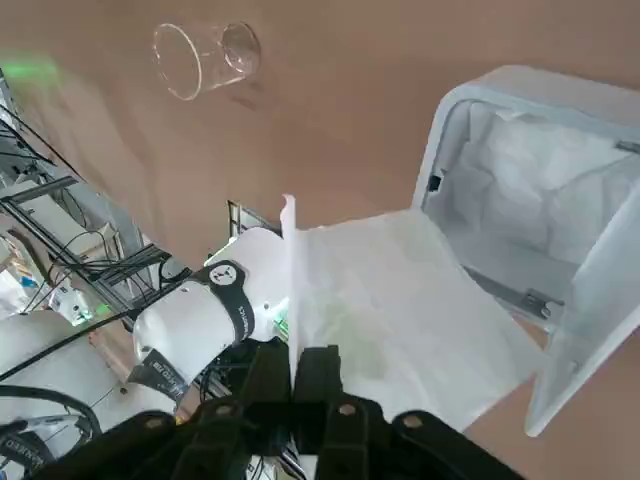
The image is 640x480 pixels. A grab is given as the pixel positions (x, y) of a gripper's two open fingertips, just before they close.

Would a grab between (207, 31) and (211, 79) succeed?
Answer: No

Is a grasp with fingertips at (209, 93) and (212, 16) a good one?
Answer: Yes

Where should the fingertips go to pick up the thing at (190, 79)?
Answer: [[171, 19], [204, 99]]

